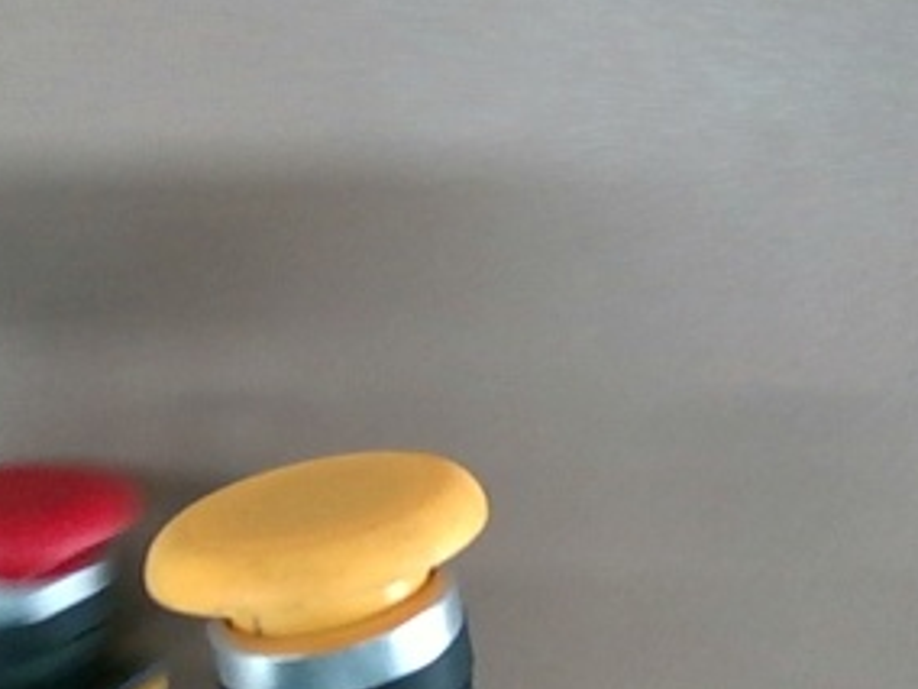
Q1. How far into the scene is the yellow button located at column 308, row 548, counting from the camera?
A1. 145 millimeters, roughly.

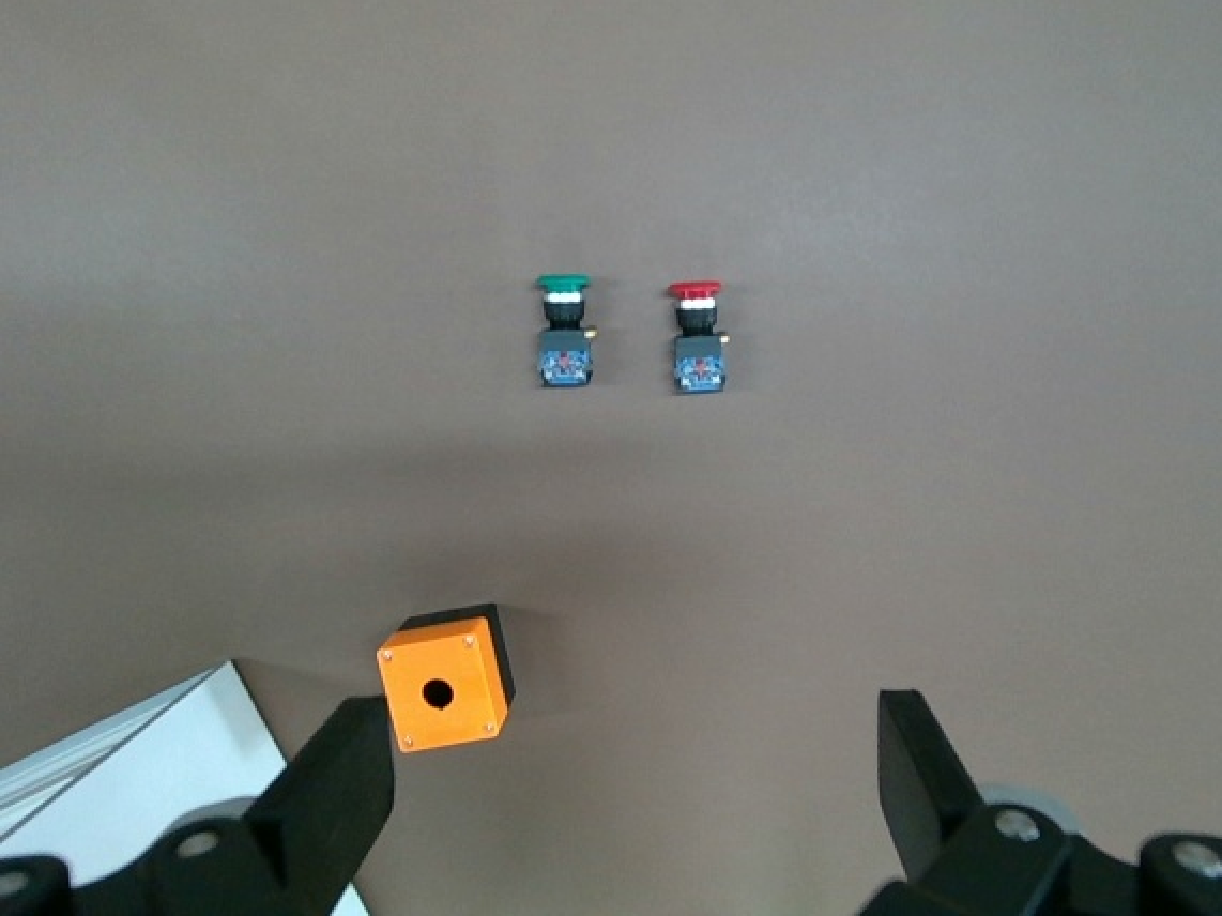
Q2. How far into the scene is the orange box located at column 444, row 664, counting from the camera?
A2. 580 millimeters, roughly.

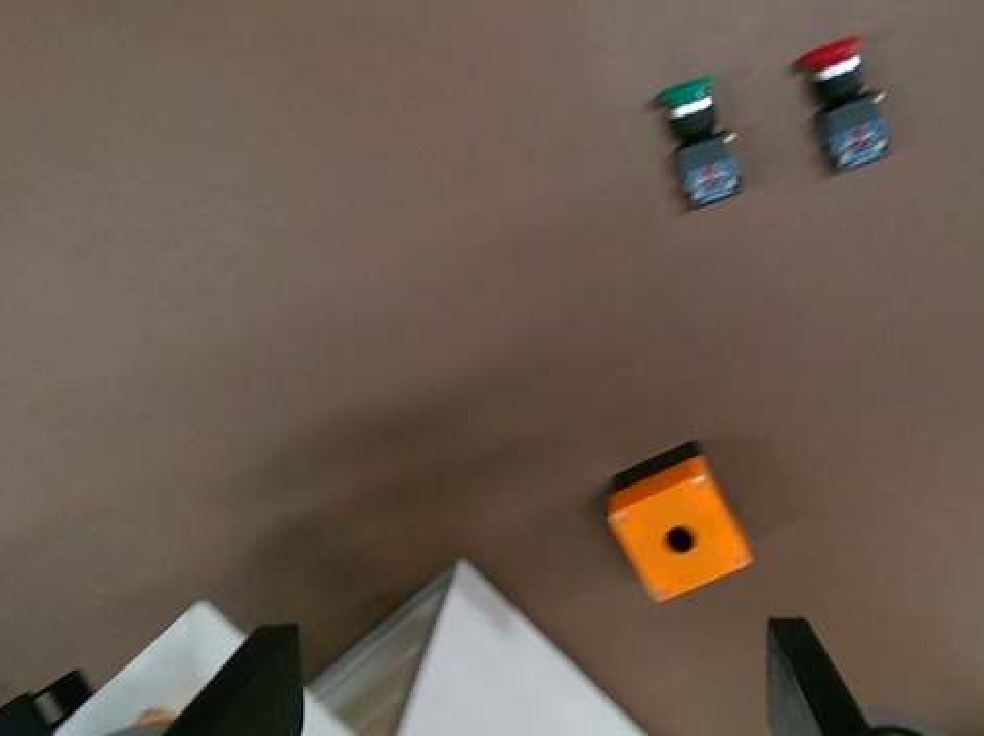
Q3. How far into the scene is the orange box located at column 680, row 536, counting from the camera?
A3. 567 millimeters, roughly.

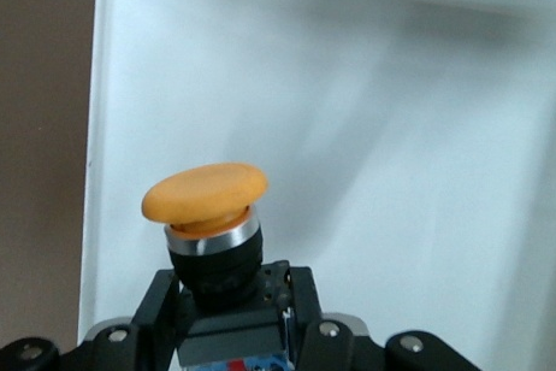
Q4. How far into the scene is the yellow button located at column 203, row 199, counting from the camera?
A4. 147 millimeters, roughly.

